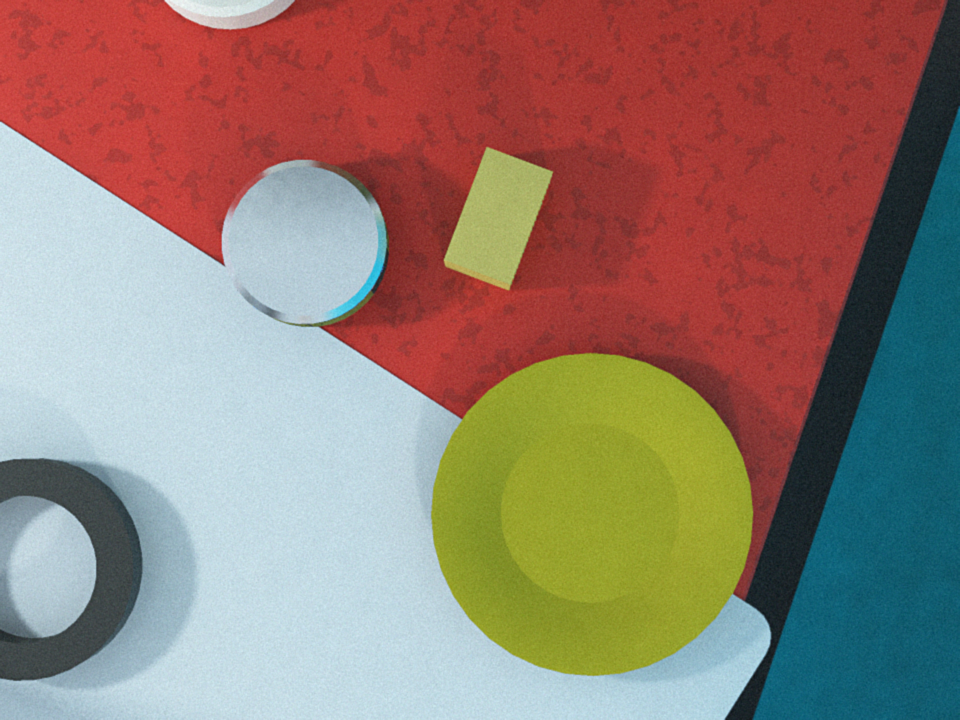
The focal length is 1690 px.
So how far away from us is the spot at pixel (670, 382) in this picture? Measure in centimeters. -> 87.9
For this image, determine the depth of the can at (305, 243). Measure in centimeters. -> 86.5
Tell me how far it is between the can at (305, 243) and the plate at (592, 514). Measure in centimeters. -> 20.7
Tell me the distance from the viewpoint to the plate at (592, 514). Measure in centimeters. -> 89.0
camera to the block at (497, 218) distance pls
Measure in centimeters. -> 86.6
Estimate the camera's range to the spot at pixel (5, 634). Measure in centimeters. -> 88.5
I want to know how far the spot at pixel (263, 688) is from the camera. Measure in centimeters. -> 89.0
